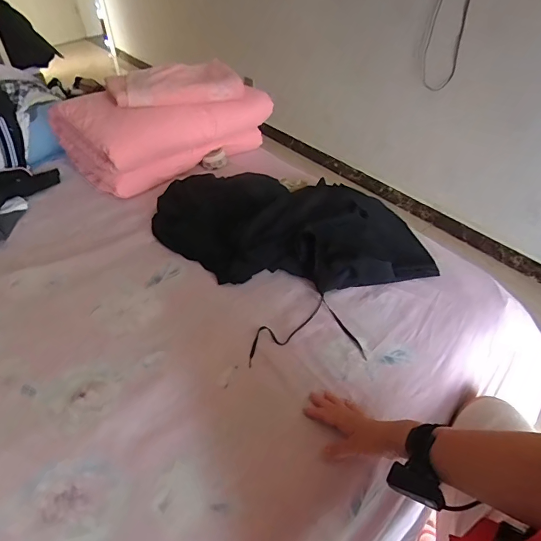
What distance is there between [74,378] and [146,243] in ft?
1.182

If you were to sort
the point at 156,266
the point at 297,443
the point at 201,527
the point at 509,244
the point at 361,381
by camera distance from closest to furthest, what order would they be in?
the point at 201,527 → the point at 297,443 → the point at 361,381 → the point at 156,266 → the point at 509,244

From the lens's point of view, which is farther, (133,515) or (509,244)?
(509,244)

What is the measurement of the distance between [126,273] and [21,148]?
664mm

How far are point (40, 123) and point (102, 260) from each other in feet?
2.176

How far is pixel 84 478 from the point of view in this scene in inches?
23.74

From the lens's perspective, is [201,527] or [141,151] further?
[141,151]

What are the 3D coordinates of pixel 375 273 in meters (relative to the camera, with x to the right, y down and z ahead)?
(0.232, 0.006, 0.891)

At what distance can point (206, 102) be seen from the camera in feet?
3.713

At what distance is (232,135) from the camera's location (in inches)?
49.19

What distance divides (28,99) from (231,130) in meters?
0.670

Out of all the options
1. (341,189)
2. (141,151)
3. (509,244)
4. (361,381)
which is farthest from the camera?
(509,244)

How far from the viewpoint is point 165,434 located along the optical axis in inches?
25.48

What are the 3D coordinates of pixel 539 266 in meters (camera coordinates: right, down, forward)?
(1.127, -0.016, 1.688)

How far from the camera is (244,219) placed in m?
0.963

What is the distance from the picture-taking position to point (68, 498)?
58.6 centimetres

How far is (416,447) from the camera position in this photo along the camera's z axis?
0.552m

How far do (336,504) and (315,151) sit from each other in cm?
218.1

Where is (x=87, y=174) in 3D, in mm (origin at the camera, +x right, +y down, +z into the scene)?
(-560, -293, 1234)

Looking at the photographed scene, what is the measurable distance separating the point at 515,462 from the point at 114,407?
0.577 m

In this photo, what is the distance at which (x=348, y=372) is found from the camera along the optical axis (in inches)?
29.02

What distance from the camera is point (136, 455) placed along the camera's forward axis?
0.622 metres

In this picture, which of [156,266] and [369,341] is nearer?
[369,341]
